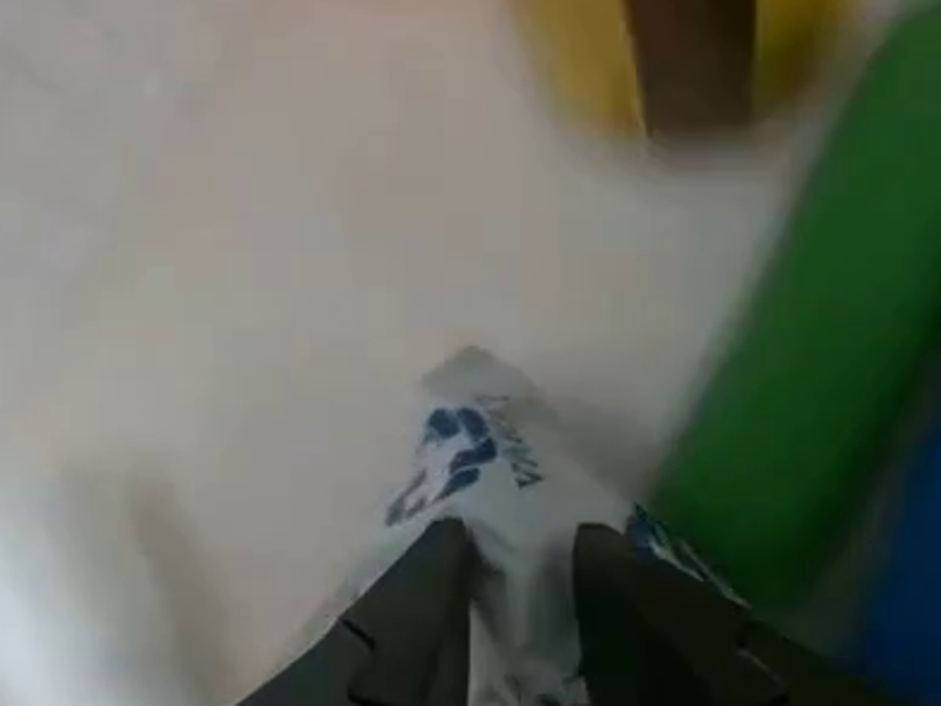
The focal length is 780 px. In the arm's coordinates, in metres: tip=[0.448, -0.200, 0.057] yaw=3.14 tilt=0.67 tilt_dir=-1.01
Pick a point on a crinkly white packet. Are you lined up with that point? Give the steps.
Crinkly white packet: pixel (488, 486)
Where the gripper would land if lowered straight down: (535, 551)
Offset right in the picture ≈ -0.004 m
Offset up in the picture ≈ 0.009 m
Picture right, in the arm's axes = (cos(yaw), sin(yaw)) = (cos(3.14), sin(3.14)) = (-1.000, 0.002)
Picture up, in the arm's axes = (-sin(yaw), cos(yaw)) = (-0.002, -1.000)
Move = offset right · picture right + offset up · picture up = -0.004 · (-1.000, 0.002) + 0.009 · (-0.002, -1.000) = (0.004, -0.009) m
Goal = tip + move = (0.448, -0.200) + (0.004, -0.009) = (0.452, -0.209) m
Length of the move = √(0.004² + (-0.009)²) = 0.010 m
Lined up (within 0.02 m)? 0.010 < 0.02, so yes
